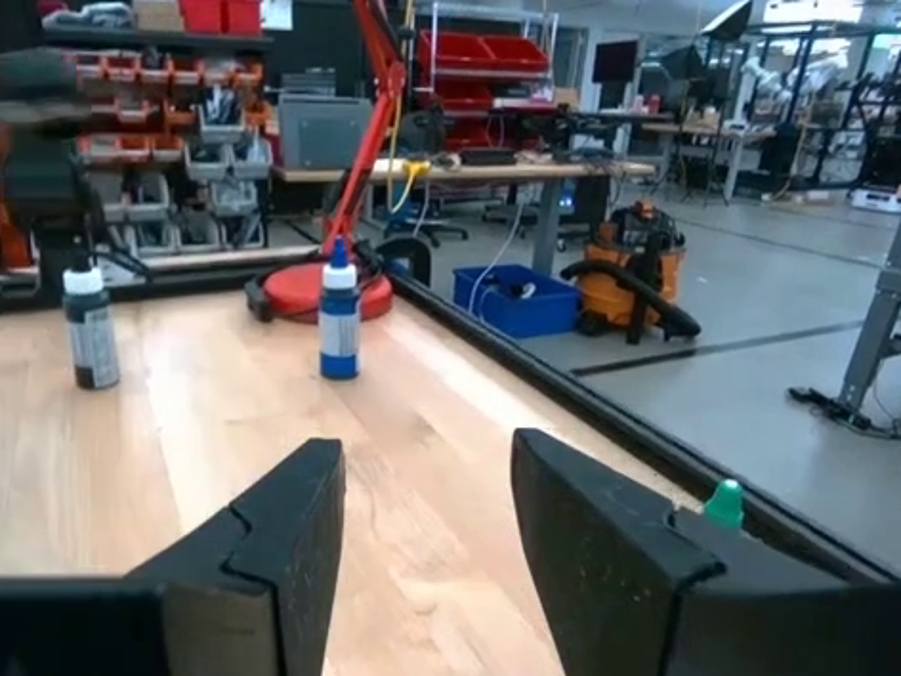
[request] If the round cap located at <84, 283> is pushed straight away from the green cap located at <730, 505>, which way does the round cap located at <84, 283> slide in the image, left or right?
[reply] Left.
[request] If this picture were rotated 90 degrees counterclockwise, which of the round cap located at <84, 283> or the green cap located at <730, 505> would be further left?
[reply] The round cap.
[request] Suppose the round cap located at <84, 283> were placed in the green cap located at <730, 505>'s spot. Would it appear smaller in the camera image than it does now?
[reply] No.
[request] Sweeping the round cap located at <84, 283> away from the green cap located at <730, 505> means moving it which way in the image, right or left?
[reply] Left.
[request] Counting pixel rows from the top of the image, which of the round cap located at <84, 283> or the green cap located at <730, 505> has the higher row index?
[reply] The green cap.
